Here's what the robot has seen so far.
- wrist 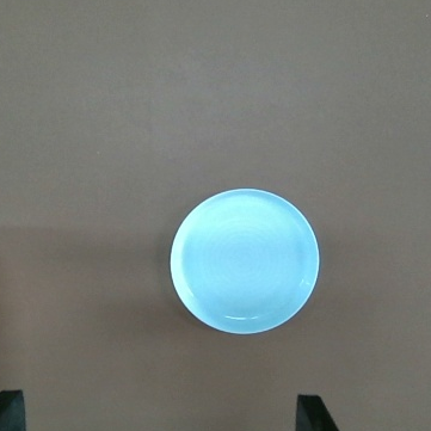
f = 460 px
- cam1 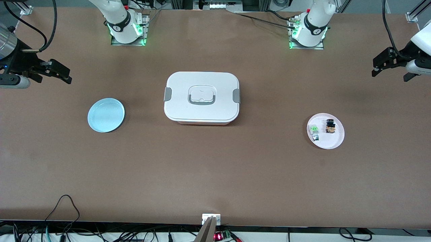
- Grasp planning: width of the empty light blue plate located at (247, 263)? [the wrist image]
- Approx. 18.6 cm.
